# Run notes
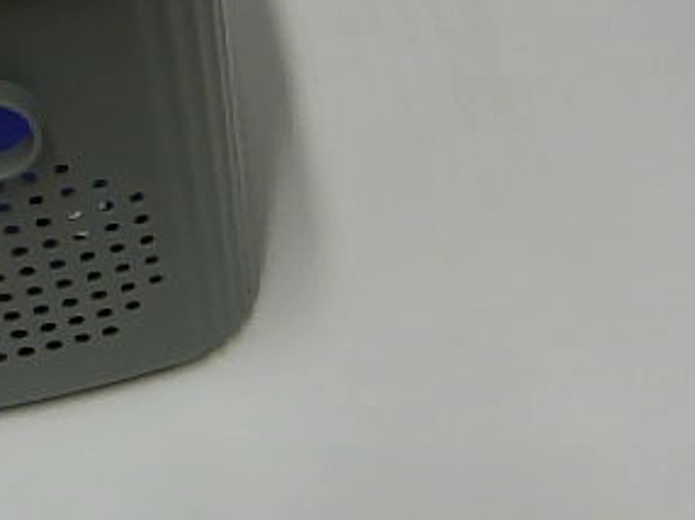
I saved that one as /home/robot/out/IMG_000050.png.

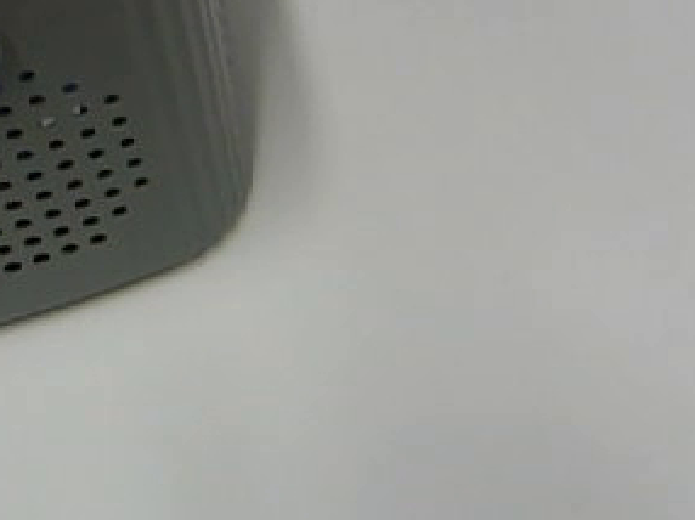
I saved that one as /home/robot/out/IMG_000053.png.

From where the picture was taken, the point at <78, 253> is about 16.1 inches away.
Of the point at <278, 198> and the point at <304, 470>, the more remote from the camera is the point at <278, 198>.
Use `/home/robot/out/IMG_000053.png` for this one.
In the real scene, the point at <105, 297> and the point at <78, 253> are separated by 1.2 inches, point to point.
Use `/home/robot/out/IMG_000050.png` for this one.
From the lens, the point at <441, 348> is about 18.1 inches away.
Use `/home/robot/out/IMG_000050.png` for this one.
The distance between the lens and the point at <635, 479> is 16.5 inches.
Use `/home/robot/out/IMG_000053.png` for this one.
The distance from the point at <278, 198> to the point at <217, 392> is 3.4 inches.
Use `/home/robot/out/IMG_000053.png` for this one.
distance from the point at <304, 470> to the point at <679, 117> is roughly 7.7 inches
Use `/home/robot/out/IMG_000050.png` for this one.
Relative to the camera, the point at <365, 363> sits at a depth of 18.0 inches.
